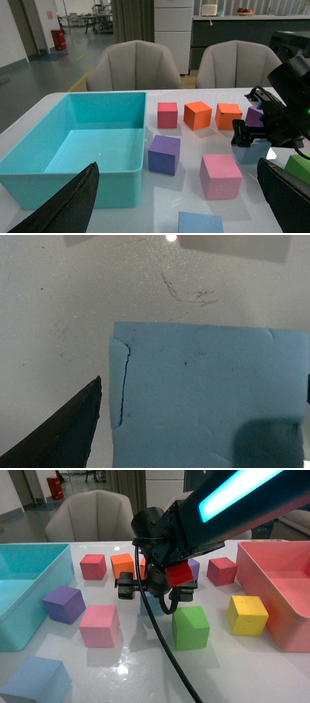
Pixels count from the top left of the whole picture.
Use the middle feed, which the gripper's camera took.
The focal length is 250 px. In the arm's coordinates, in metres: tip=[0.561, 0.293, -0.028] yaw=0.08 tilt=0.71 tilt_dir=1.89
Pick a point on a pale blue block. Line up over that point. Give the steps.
Pale blue block: at (209, 386)
Where the gripper would land: (192, 382)
Error right in the image ≈ 0.009 m
Error up in the image ≈ 0.000 m
Image right, in the arm's axes = (cos(yaw), sin(yaw)) = (cos(0.08), sin(0.08)) = (0.997, 0.080)
Image up, in the arm's axes = (-sin(yaw), cos(yaw)) = (-0.080, 0.997)
Move = error right × image right + error up × image up = 0.009 × (0.997, 0.080) + 0.000 × (-0.080, 0.997) = (0.009, 0.001) m
New position = tip + move = (0.561, 0.293) + (0.009, 0.001) = (0.570, 0.294) m
Length of the move = √(0.009² + 0.001²) = 0.009 m
Lined up to begin with (within 0.02 m)? 0.009 < 0.02, so yes
